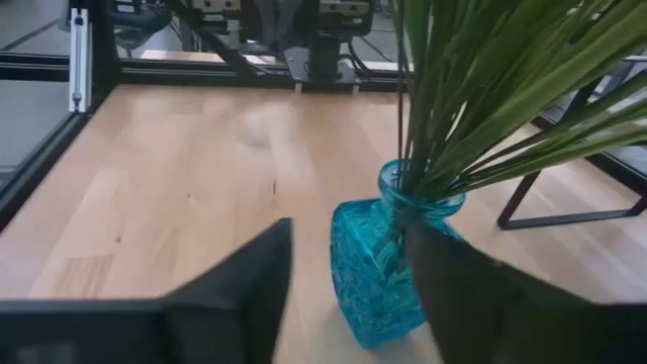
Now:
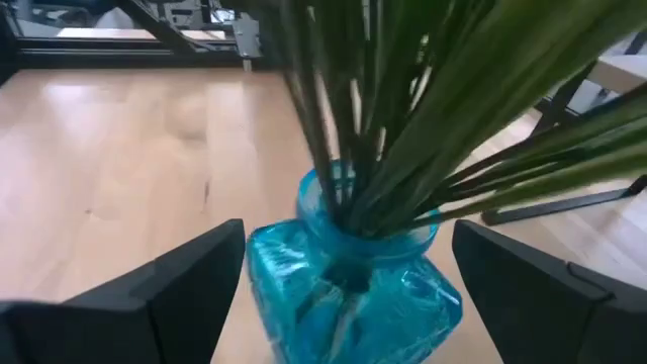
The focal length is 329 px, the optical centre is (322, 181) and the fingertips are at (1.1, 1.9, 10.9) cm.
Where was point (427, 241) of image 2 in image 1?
[458, 204]
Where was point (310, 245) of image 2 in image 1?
[380, 210]
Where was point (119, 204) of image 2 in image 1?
[210, 192]
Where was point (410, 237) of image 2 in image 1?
[448, 201]
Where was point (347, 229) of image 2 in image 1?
[412, 196]
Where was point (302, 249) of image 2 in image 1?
[374, 213]
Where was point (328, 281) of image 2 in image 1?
[395, 232]
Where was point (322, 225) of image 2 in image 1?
[395, 195]
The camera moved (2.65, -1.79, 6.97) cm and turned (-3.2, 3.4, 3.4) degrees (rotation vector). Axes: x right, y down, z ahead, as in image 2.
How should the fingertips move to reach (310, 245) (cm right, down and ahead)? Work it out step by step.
Match in image 1: (380, 210)
Lens distortion: small
With the camera's turn undone = (380, 210) rotated by (3.2, -3.4, -3.4) degrees = (361, 189)
Shift in y = 189 - 245 = -56 px
Pixels from centre = 189 - 181 = 8 px
Depth = (focal length × move down - pixels from centre × move ahead) / shift = (329 × (-1.79) - 8 × 6.97) / (-56) = (-588.91 - 55.76) / (-56) = -644.67 / (-56) = 11.5 cm
Right of the camera = (x - centre x) × depth / focal length = (310 - 322) × 11.5 / 329 = -0.4 cm
Down from the camera = (y - centre y) × depth / focal length = (245 - 181) × 11.5 / 329 = 2.2 cm
From the fingertips = (right, down, depth) - fingertips = (-0.4, 2.2, 11.5) - (1.1, 1.9, 10.9) = (-1.5, 0.3, 0.6) cm
Between the fingers? yes
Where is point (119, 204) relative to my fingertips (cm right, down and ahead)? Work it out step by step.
Match in image 1: (210, 192)
Lens distortion: small
With the camera's turn undone = (210, 192) rotated by (3.2, -3.4, -3.4) degrees = (188, 181)
Shift in x = 188 - 119 = 69 px
Pixels from centre = 188 - 322 = -134 px
Depth = (focal length × move right - pixels from centre × move ahead) / shift = (329 × 2.65 - (-134) × 6.97) / 69 = (871.85 - (-933.98)) / 69 = 1805.83 / 69 = 26.2 cm
Right of the camera ≈ -16.3 cm
Down from the camera ≈ 1.9 cm
From the fingertips = (right, down, depth) - fingertips = (-16.3, 1.9, 26.2) - (1.1, 1.9, 10.9) = (-17.4, 0.0, 15.3) cm
Between the fingers? no
